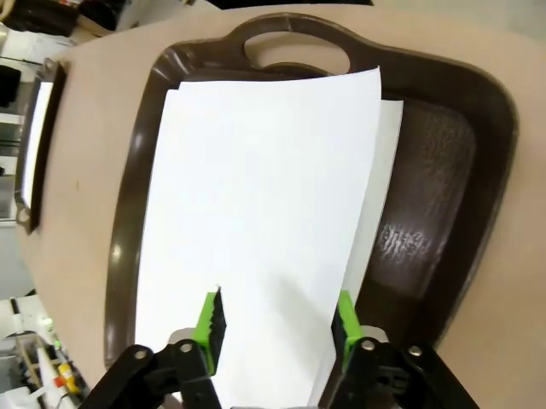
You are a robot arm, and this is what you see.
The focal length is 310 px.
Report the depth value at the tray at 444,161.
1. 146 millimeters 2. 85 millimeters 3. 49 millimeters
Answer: 1
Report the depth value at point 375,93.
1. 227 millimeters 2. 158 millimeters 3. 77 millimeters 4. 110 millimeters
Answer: 2
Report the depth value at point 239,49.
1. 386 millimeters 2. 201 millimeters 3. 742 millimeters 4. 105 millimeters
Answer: 2
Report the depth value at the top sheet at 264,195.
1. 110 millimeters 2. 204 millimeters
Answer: 2
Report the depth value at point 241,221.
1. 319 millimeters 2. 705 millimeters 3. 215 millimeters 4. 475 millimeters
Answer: 3
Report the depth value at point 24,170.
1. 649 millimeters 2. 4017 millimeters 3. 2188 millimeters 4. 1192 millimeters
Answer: 1
